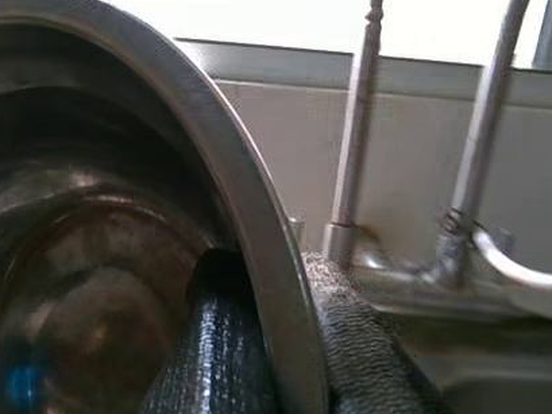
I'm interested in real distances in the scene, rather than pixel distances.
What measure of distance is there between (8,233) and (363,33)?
0.281m

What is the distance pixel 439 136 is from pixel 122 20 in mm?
418

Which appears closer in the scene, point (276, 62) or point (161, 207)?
point (161, 207)

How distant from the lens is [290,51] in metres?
0.506

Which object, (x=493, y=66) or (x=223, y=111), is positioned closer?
(x=223, y=111)

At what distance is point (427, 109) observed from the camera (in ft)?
1.516

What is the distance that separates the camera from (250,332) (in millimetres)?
67

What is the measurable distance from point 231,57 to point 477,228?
0.863 feet

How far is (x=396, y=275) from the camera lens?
15.44 inches

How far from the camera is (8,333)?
5.59 inches

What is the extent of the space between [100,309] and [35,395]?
0.102 feet

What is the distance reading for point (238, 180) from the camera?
0.068m

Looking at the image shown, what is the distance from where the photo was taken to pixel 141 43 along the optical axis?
7.6 centimetres

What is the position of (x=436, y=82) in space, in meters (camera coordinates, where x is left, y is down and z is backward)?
(-0.141, -0.110, -0.503)

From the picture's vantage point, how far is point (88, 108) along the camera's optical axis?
0.115m

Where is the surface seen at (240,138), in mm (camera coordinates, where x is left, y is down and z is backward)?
(4, -9, -69)

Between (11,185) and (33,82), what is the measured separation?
0.035m

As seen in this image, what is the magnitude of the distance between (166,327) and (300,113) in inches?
13.83

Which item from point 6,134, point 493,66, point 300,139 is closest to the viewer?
point 6,134

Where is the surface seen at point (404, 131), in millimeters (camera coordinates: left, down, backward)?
(-104, -62, -464)

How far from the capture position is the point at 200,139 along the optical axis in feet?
0.230

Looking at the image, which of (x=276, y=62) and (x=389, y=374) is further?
(x=276, y=62)

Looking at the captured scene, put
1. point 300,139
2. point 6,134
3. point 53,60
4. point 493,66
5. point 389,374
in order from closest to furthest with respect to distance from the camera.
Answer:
1. point 389,374
2. point 53,60
3. point 6,134
4. point 493,66
5. point 300,139
